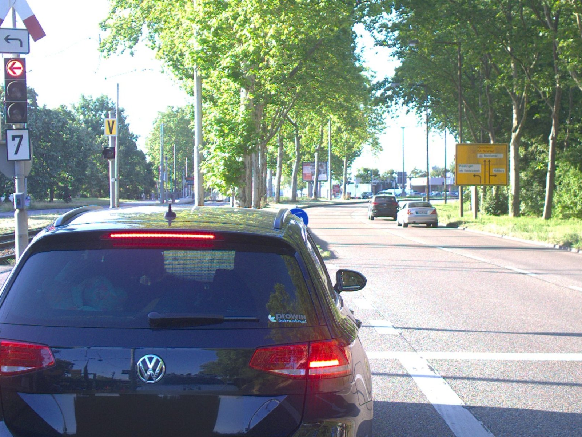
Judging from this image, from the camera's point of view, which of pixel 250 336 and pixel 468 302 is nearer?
pixel 250 336

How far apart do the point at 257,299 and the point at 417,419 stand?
154 inches

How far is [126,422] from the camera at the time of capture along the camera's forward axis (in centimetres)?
474

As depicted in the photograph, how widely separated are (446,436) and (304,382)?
3.47 meters

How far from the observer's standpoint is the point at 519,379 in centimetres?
1052

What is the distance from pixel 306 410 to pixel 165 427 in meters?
0.54

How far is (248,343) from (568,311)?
12.7m

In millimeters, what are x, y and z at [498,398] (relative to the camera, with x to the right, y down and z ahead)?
(1577, 1355, 9496)

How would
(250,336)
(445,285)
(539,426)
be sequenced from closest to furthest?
(250,336) < (539,426) < (445,285)

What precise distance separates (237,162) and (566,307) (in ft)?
78.8

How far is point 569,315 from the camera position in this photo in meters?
16.3

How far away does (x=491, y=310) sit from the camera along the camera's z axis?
55.0 ft

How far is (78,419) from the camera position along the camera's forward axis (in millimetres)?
4771

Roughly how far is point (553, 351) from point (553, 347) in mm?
291

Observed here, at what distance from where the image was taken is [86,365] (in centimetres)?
475

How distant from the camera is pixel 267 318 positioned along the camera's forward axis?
4857mm

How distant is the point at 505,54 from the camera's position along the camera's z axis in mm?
75647

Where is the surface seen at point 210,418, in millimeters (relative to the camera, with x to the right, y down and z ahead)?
(-309, 757, 4758)

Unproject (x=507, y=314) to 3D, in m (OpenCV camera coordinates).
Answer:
(2.81, 1.24, 16.21)

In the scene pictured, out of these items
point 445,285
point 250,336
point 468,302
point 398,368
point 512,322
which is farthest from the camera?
point 445,285

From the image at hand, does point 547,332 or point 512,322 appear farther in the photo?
point 512,322

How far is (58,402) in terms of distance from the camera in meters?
4.78
